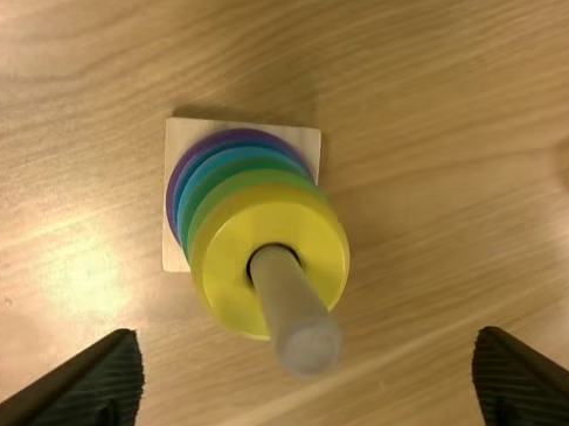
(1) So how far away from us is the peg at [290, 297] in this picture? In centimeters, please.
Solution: 11.0 cm
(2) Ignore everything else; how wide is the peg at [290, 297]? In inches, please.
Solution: 0.5 in
